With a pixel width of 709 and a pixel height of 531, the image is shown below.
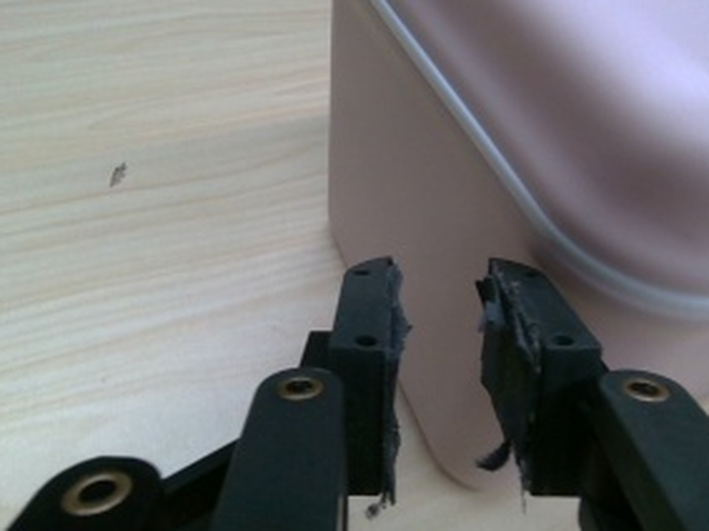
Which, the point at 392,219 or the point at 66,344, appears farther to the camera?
the point at 66,344

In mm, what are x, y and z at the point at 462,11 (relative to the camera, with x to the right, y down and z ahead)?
(20, -46, 98)

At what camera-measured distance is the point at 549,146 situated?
0.280 ft

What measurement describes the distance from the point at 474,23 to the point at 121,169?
0.224 metres

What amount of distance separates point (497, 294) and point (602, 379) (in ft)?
0.091

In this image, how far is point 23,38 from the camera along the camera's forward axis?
0.334m

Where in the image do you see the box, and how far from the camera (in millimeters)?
[640,139], 74 millimeters

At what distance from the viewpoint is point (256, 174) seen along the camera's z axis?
10.94 inches

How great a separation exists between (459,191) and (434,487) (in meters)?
0.117

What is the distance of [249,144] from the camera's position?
0.955 feet

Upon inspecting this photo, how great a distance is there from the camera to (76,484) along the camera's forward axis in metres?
0.061

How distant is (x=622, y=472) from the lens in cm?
6.1

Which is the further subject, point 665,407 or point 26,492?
point 26,492

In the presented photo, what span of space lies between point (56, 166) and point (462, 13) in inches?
9.40

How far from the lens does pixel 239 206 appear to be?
0.264 m

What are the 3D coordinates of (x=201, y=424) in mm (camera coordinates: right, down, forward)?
(-55, 57, 199)

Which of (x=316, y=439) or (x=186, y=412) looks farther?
(x=186, y=412)

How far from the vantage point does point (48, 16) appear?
1.152ft
